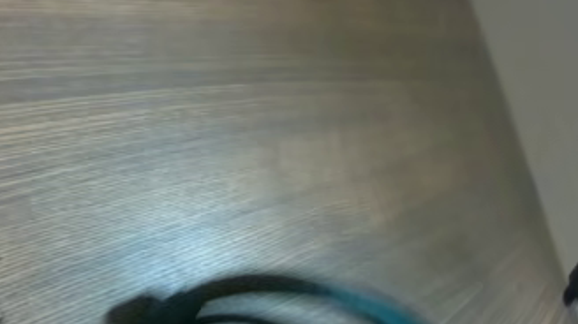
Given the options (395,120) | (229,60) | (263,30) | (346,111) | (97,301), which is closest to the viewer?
(97,301)

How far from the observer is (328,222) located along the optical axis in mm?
491

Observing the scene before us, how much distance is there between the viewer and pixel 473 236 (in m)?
0.691

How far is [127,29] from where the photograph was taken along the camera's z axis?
1.272 ft

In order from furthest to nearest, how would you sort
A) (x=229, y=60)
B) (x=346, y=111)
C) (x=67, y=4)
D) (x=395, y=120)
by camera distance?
(x=395, y=120) → (x=346, y=111) → (x=229, y=60) → (x=67, y=4)

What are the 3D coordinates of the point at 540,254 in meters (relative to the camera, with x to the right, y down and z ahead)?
(0.363, 0.135, 0.838)

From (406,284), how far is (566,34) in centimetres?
50.5

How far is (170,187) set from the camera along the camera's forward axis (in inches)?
14.74

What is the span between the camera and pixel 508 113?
0.896m

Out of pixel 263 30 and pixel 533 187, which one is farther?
pixel 533 187

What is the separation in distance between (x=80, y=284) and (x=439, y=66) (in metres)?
0.573

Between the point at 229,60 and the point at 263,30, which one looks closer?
the point at 229,60

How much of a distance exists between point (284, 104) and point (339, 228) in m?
0.116

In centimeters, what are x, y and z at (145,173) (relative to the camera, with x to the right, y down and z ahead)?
(-9.3, 0.8, 36.3)

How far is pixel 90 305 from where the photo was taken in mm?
308

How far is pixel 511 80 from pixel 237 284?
0.666 meters

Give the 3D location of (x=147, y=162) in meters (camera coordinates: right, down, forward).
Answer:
(-0.092, 0.001, 0.367)

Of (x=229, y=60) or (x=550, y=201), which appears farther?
(x=550, y=201)

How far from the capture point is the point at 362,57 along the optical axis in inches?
24.09

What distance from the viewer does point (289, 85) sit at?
50.6 centimetres

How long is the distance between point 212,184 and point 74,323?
0.464ft

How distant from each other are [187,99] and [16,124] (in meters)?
0.130

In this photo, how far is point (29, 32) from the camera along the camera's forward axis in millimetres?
332
